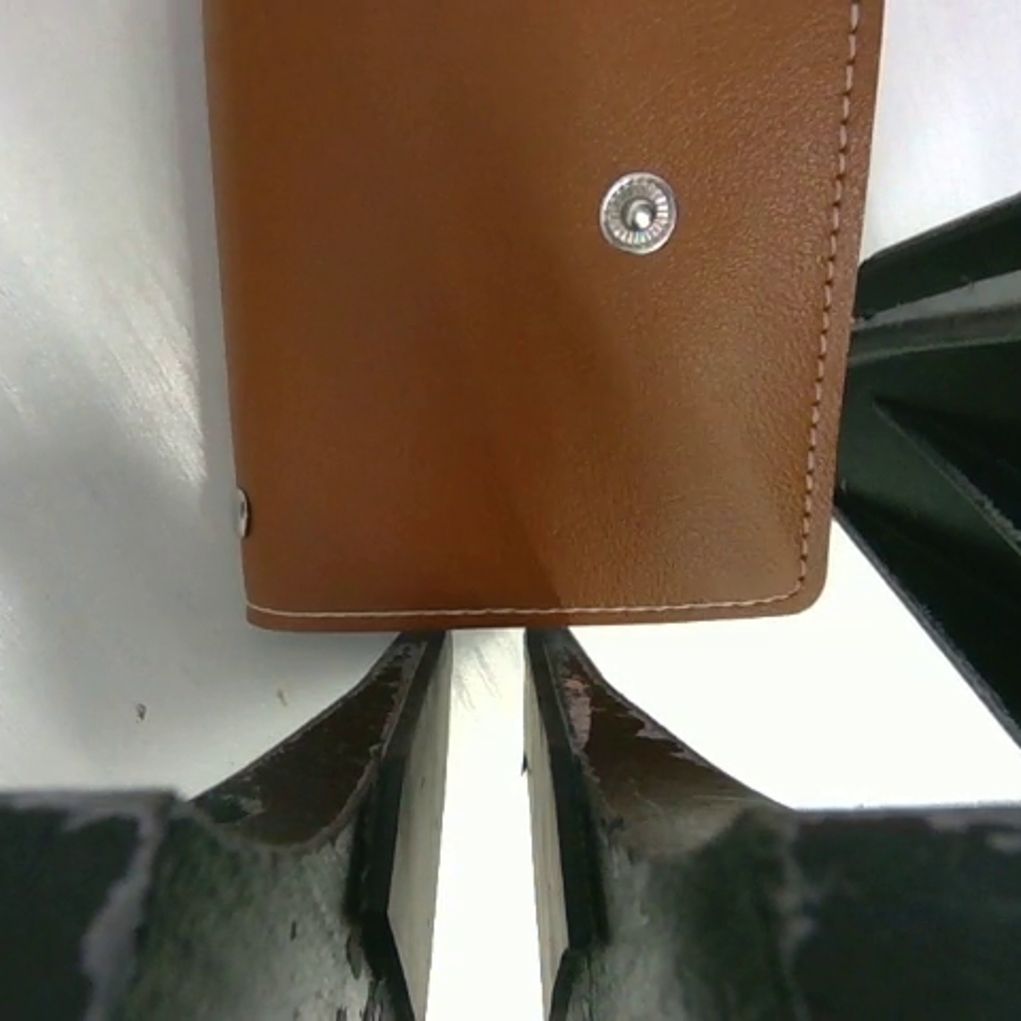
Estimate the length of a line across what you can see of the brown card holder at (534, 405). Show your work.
Real size ~ 7.9 cm
Edges: (226, 314), (849, 314)
Apparent size = 849 - 226 = 623 px
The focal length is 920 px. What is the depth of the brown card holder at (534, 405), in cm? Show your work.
Distance from the camera = focal length * real size / apparent size = 920 * 7.9 / 623 = 11.7 cm
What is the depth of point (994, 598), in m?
0.120
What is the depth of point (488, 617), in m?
0.127
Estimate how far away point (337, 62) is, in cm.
10.8
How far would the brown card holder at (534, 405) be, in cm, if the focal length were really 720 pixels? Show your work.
Distance from the camera = focal length * real size / apparent size = 720 * 7.9 / 623 = 9.1 cm
